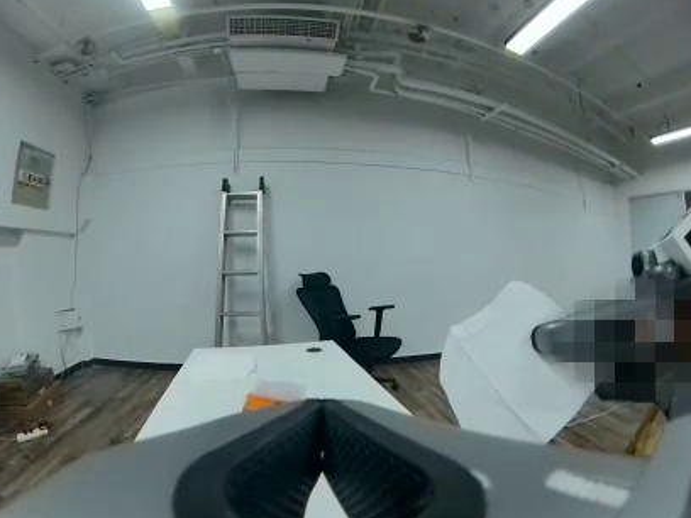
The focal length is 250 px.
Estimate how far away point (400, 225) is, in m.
2.30
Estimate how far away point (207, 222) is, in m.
2.10
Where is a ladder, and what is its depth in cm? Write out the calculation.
Position in the image: (229, 198)
Edge pixels: (219, 262), (263, 262)
Apparent size = 263 - 219 = 44 px
Real size ≈ 39.3 cm
Depth = focal length × real size / apparent size = 250 × 39.3 / 44 = 223.3 cm
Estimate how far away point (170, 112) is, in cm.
196.9
